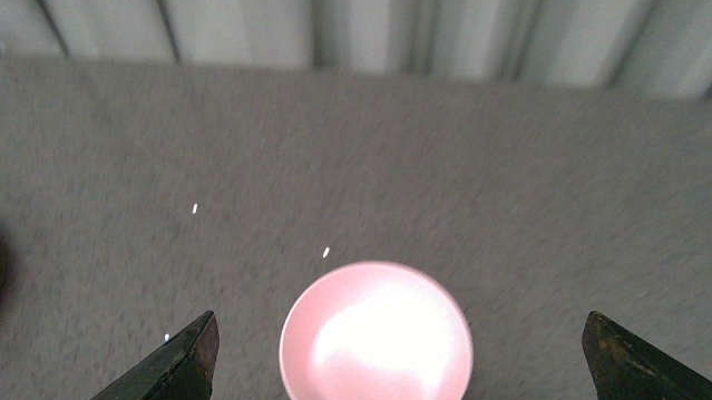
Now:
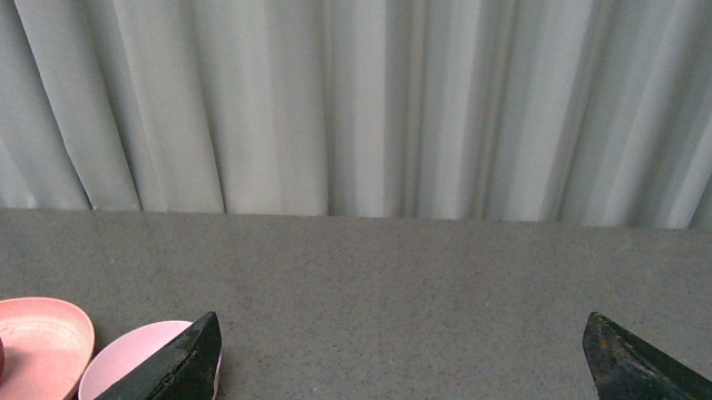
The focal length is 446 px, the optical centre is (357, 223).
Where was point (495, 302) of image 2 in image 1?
[525, 206]
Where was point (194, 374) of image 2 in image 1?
on the gripper
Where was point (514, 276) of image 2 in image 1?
[552, 169]
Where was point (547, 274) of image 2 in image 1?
[596, 167]
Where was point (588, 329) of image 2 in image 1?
on the gripper
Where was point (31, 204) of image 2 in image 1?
out of view
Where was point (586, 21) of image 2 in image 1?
out of view
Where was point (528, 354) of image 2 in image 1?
[563, 285]
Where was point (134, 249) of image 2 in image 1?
[55, 112]
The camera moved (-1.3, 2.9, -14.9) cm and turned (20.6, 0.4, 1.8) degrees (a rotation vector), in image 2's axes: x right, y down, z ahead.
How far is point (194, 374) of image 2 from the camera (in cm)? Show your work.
Match in image 1: it moves with the camera, so can't triangulate
Estimated depth ≈ 8.5 cm
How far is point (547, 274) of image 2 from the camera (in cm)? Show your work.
Match in image 1: (596, 167)
Lens distortion: small
With the camera's turn undone = (596, 167) rotated by (-20.6, -0.4, -1.8) degrees = (597, 322)
Parallax in x = 597 - 547 = 50 px
Pixels from centre = 597 - 357 = 240 px
Depth = (focal length · move right - pixels from centre · move ahead) / parallax = (446 · (-1.3) - 240 · (-14.9)) / 50 = (-579.8 - (-3576)) / 50 = 2996.2 / 50 = 59.9 cm
